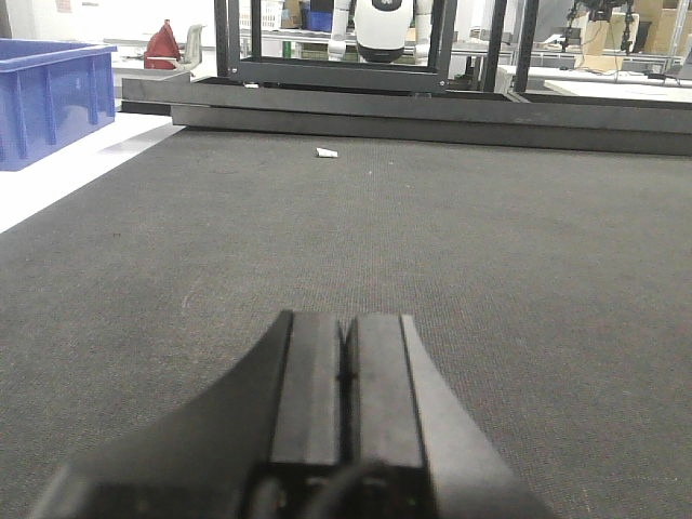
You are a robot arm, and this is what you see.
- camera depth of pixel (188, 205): 24.4in
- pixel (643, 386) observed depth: 13.5in
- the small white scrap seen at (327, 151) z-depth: 33.6in
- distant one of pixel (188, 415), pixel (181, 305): pixel (181, 305)
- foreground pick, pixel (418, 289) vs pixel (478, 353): pixel (478, 353)
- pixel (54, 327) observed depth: 14.8in
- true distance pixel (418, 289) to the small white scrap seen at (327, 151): 17.6in
